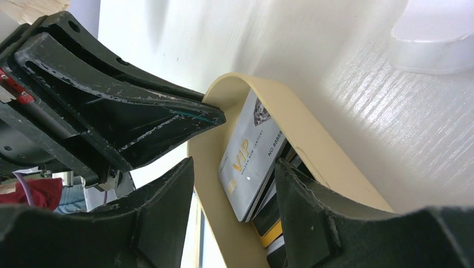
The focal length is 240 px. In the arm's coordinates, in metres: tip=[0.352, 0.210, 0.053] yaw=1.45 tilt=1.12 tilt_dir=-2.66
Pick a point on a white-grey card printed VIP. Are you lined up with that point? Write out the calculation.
White-grey card printed VIP: at (257, 138)
Spot straight below the gripper: (255, 158)
Offset right in the image ≈ 0.001 m
Offset up in the image ≈ 0.014 m
Image right, in the arm's axes = (cos(yaw), sin(yaw)) = (cos(1.45), sin(1.45)) = (0.121, 0.993)
Image up, in the arm's axes = (-sin(yaw), cos(yaw)) = (-0.993, 0.121)
Move = offset right × image right + offset up × image up = 0.001 × (0.121, 0.993) + 0.014 × (-0.993, 0.121) = (-0.014, 0.003) m
Goal = tip + move = (0.352, 0.210) + (-0.014, 0.003) = (0.338, 0.213) m
Distance to move = √((-0.014)² + 0.003²) = 0.014 m
Lined up (within 0.02 m)? 0.014 < 0.02, so yes
